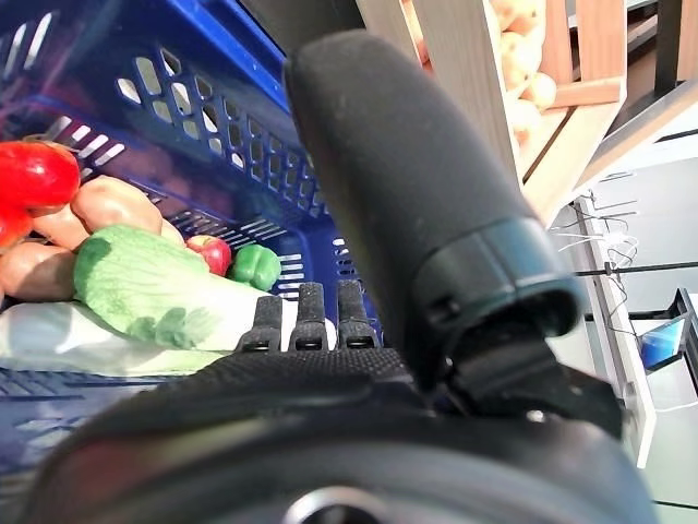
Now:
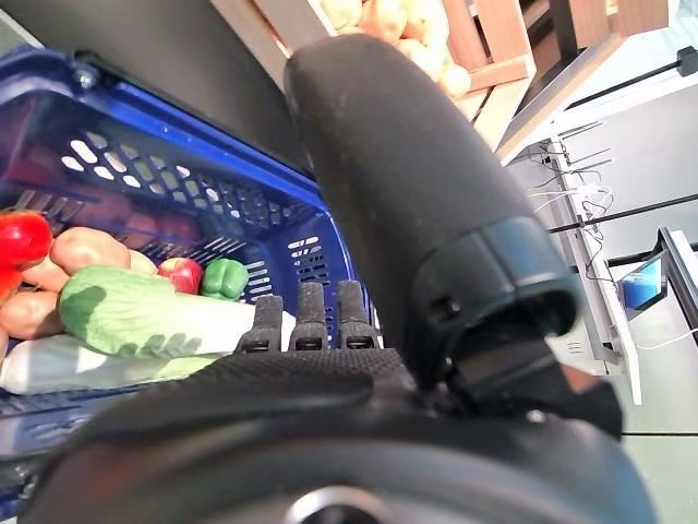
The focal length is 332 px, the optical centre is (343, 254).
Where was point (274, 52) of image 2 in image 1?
[385, 7]
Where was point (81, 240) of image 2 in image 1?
[111, 193]
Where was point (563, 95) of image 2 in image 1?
[653, 127]
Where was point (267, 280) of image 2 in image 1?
[301, 276]
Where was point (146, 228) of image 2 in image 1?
[183, 194]
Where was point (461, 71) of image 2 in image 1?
[550, 83]
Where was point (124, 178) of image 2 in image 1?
[184, 123]
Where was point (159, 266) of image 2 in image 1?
[187, 242]
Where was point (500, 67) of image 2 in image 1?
[588, 86]
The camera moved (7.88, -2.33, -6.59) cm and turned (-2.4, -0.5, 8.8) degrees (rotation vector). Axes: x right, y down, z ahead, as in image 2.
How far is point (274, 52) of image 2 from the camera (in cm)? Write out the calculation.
Match in image 1: (385, 7)
Lens distortion: small
Corrected for the turn = (385, 7) rotated by (2.4, 0.5, -8.8) degrees = (349, -19)
Parallax in x = 349 - 274 = 75 px
Pixels from centre = 349 - 343 = 6 px
Depth = (focal length * move right - pixels from centre * move ahead) / parallax = (332 * 7.88 - 6 * (-6.59)) / 75 = (2616.16 - (-39.54)) / 75 = 2655.7 / 75 = 35.4 cm
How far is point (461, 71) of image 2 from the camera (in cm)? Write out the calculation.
Match in image 1: (550, 83)
Lens distortion: small
Corrected for the turn = (550, 83) rotated by (2.4, 0.5, -8.8) degrees = (529, 33)
Parallax in x = 529 - 461 = 68 px
Pixels from centre = 529 - 343 = 186 px
Depth = (focal length * move right - pixels from centre * move ahead) / parallax = (332 * 7.88 - 186 * (-6.59)) / 68 = (2616.16 - (-1225.74)) / 68 = 3841.9 / 68 = 56.5 cm
